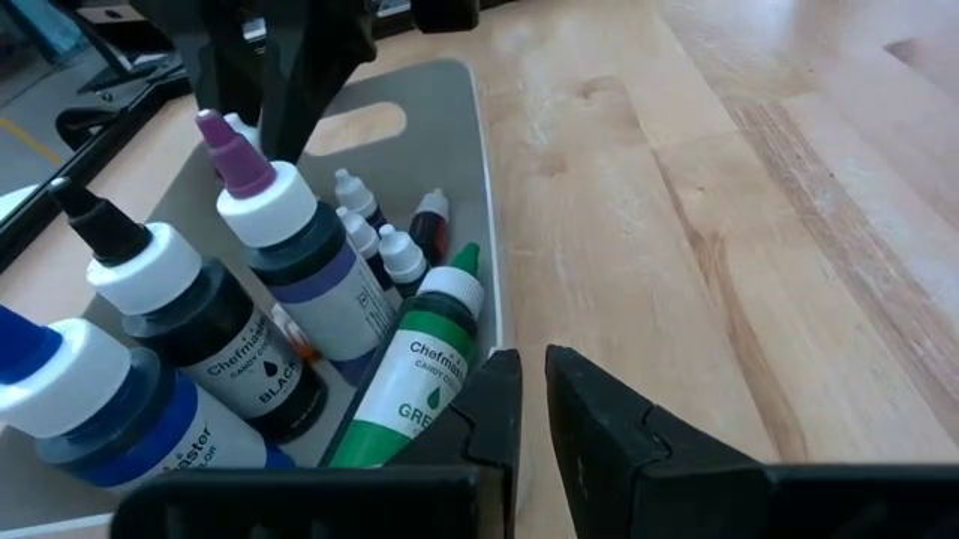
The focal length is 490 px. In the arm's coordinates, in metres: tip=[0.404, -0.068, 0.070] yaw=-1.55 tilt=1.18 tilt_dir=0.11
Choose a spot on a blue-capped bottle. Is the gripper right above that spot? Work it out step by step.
Blue-capped bottle: pixel (125, 424)
Where the gripper would land: (565, 493)
Error right in the picture ≈ -0.104 m
Error up in the picture ≈ -0.003 m
Picture right, in the arm's axes = (cos(yaw), sin(yaw)) = (cos(-1.55), sin(-1.55)) = (0.021, -1.000)
Picture up, in the arm's axes = (-sin(yaw), cos(yaw)) = (1.000, 0.021)
Move = error right · picture right + error up · picture up = -0.104 · (0.021, -1.000) + (-0.003) · (1.000, 0.021) = (-0.005, 0.104) m
Goal = tip + move = (0.404, -0.068) + (-0.005, 0.104) = (0.399, 0.036) m
Distance to move = √((-0.005)² + 0.104²) = 0.104 m
Lined up (within 0.02 m)? 0.104 ≥ 0.02, so no
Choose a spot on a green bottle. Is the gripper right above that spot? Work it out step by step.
Green bottle: pixel (427, 358)
Where the gripper would land: (565, 493)
Error right in the picture ≈ -0.038 m
Error up in the picture ≈ 0.035 m
Picture right, in the arm's axes = (cos(yaw), sin(yaw)) = (cos(-1.55), sin(-1.55)) = (0.021, -1.000)
Picture up, in the arm's axes = (-sin(yaw), cos(yaw)) = (1.000, 0.021)
Move = error right · picture right + error up · picture up = -0.038 · (0.021, -1.000) + 0.035 · (1.000, 0.021) = (0.034, 0.039) m
Goal = tip + move = (0.404, -0.068) + (0.034, 0.039) = (0.438, -0.029) m
Distance to move = √(0.034² + 0.039²) = 0.052 m
Lined up (within 0.02 m)? 0.052 ≥ 0.02, so no
